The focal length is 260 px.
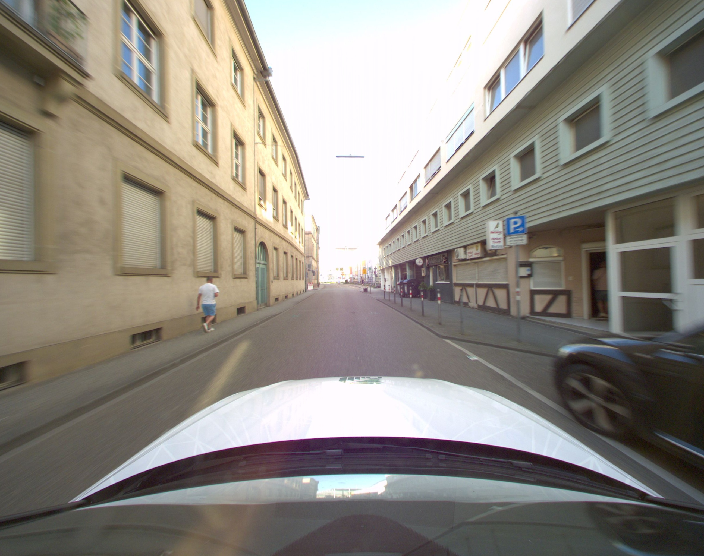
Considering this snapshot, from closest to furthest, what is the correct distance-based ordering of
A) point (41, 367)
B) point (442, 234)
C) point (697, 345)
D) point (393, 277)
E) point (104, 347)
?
1. point (697, 345)
2. point (41, 367)
3. point (104, 347)
4. point (442, 234)
5. point (393, 277)

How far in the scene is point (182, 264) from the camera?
25.4ft

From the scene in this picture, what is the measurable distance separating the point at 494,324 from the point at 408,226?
46.3ft

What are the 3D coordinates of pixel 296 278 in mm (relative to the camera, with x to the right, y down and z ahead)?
(-6068, 227, 26556)

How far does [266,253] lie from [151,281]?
34.1 feet

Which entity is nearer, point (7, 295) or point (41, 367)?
point (7, 295)

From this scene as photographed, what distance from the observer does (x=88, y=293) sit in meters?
4.91

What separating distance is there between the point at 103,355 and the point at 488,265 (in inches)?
477

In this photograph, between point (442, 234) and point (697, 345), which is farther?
point (442, 234)

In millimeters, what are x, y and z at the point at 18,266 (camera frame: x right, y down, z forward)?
(-4916, -145, 3822)

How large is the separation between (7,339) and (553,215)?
11055mm

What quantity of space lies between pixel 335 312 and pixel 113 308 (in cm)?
846

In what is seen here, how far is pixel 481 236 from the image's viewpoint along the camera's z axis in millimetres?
10686

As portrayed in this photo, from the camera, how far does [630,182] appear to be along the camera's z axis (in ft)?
17.0

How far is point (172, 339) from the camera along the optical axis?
715cm

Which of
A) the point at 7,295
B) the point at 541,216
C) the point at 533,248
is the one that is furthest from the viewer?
the point at 533,248

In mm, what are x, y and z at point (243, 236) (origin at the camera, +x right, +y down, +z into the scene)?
(-5476, -1902, 12678)

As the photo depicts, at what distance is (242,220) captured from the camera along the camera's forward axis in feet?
40.5

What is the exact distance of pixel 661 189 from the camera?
15.4 feet

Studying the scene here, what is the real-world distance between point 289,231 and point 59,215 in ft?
62.4

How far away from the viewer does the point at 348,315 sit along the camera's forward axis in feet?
38.1

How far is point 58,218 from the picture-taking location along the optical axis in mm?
4401

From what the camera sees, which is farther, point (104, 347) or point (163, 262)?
point (163, 262)
